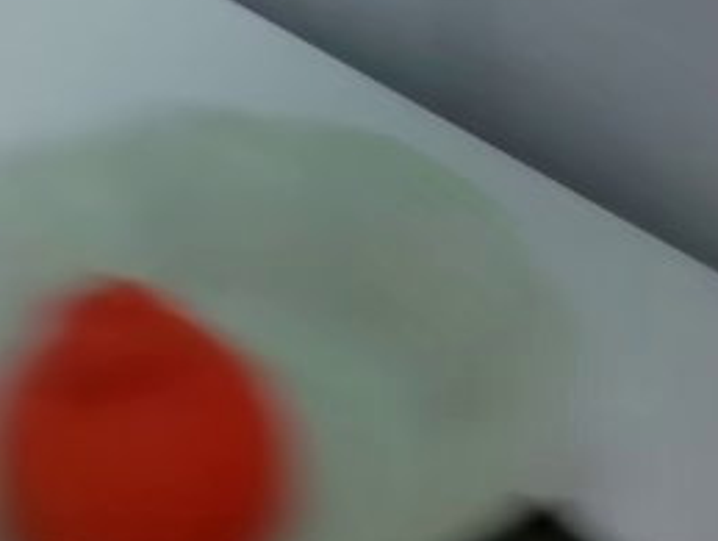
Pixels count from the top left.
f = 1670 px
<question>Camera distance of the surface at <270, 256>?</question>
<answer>0.547 m</answer>
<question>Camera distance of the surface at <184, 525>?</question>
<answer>0.451 m</answer>
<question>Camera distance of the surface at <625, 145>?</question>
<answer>0.608 m</answer>
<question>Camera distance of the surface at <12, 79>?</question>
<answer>0.668 m</answer>
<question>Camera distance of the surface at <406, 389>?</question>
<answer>0.516 m</answer>
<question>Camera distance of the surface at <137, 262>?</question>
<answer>0.552 m</answer>
